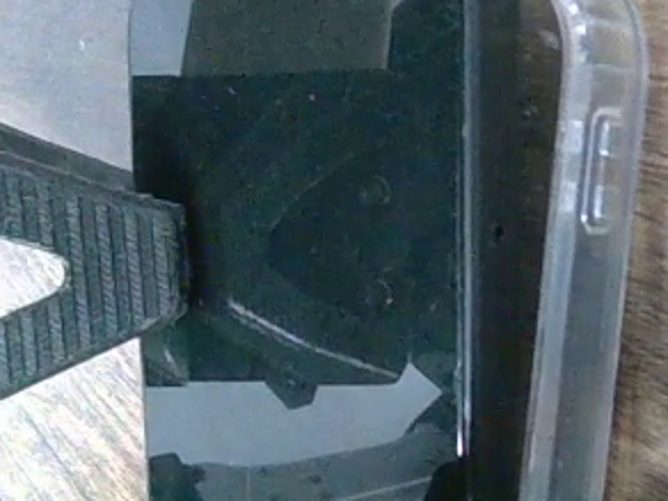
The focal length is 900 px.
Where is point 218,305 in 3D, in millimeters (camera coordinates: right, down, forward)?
(-16, 8, 126)

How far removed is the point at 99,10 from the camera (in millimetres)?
196

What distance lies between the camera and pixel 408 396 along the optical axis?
95mm

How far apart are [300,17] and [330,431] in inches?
1.95

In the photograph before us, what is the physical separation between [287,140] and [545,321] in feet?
0.14

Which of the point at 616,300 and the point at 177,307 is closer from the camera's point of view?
the point at 616,300

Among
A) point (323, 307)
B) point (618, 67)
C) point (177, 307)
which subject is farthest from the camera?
point (177, 307)

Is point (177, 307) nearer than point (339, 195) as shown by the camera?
No

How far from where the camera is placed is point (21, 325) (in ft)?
0.40

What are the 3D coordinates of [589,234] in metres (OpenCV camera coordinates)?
(0.025, -0.002, 0.087)

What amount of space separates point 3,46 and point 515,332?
0.664 ft

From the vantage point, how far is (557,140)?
0.09 metres

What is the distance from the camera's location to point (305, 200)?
110mm

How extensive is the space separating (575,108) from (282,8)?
0.04 metres

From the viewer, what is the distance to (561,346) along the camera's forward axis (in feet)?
0.28

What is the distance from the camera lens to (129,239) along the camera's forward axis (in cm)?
12.4

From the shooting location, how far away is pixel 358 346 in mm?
103
